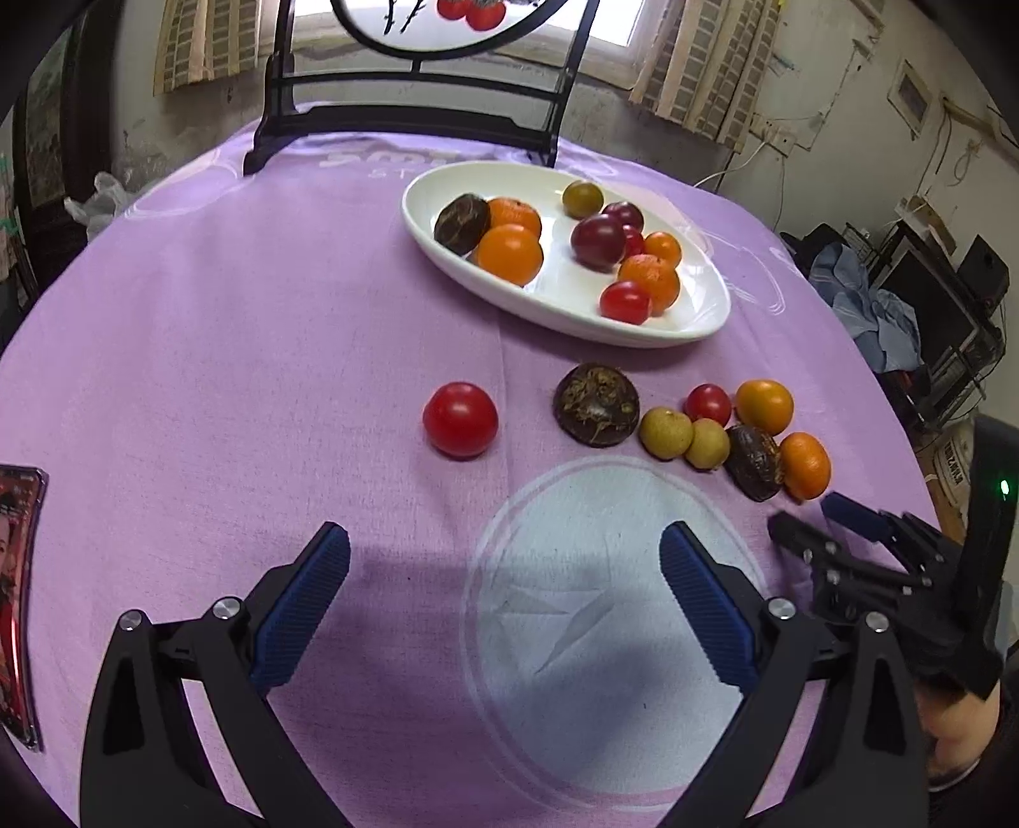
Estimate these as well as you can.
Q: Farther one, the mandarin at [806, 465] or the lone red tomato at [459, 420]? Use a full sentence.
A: Comparing the lone red tomato at [459, 420] and the mandarin at [806, 465], the more distant object is the mandarin.
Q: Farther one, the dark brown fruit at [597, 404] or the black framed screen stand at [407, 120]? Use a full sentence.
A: Comparing the black framed screen stand at [407, 120] and the dark brown fruit at [597, 404], the more distant object is the black framed screen stand.
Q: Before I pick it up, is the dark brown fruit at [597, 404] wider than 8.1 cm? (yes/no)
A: no
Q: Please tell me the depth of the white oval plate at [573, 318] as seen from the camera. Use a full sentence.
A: The range from the camera to the white oval plate at [573, 318] is 18.6 cm.
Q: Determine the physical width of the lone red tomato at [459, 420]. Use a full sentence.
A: Side to side, the width of the lone red tomato at [459, 420] is about 3.1 cm.
